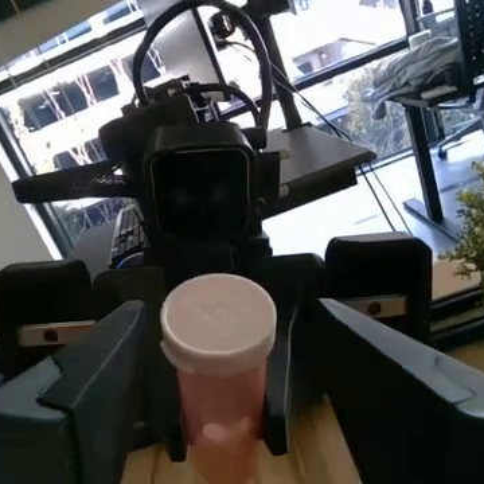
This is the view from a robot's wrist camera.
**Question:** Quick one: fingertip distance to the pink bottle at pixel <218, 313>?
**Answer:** approx. 0.3 inches

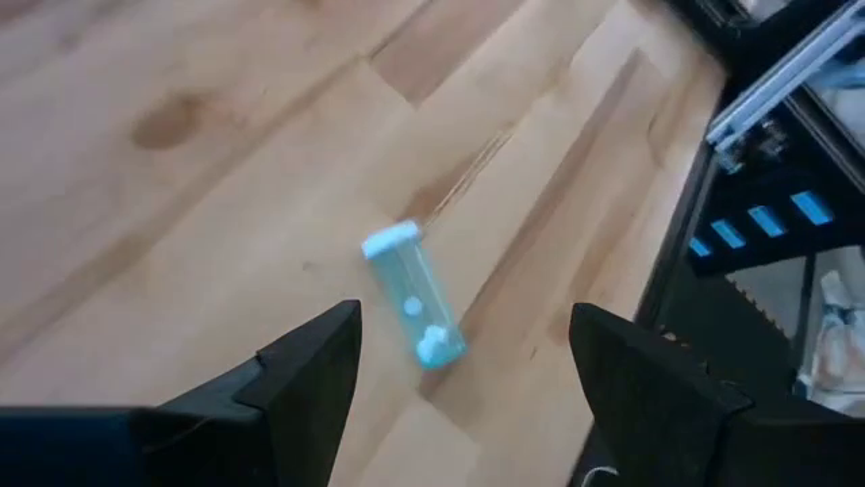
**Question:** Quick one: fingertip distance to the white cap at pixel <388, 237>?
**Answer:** approx. 3.8 inches

